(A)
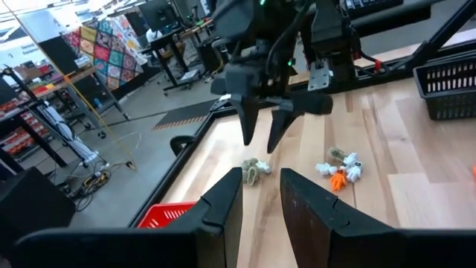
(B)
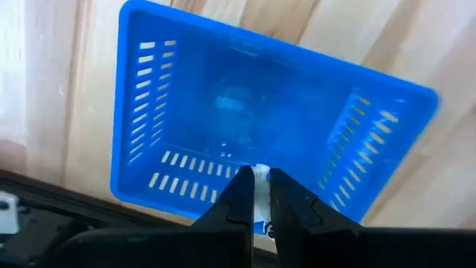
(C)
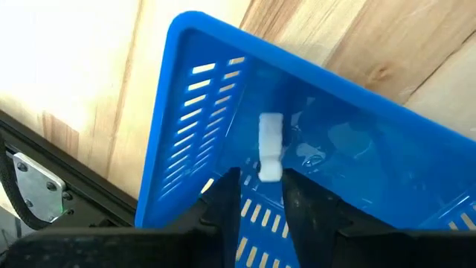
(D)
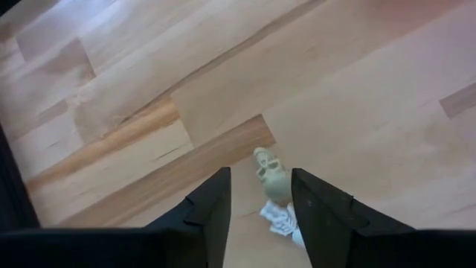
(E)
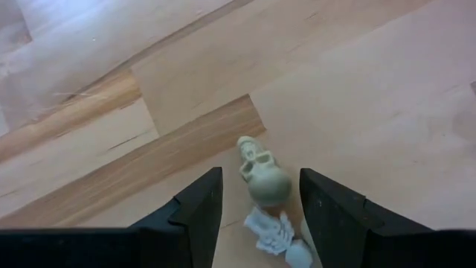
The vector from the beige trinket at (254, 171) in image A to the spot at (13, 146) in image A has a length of 5.2 m.
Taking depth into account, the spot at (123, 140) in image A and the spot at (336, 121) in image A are 3.5 m apart.
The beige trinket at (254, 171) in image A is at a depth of 0.4 m.
